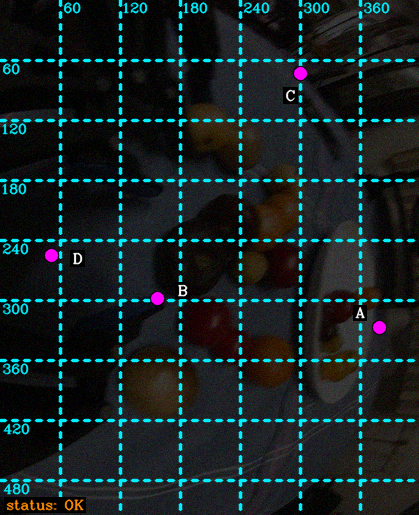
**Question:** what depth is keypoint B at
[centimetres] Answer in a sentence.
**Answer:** Its depth is about 11.9cm.

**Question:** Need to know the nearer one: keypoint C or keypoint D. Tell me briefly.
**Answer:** Keypoint D, I think.

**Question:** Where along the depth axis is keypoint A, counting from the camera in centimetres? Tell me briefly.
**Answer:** Roughly 41.9cm.

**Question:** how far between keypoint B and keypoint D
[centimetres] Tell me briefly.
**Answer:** approx 6.5cm

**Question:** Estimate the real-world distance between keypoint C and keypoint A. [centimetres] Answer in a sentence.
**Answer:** I'd say 65.8cm.

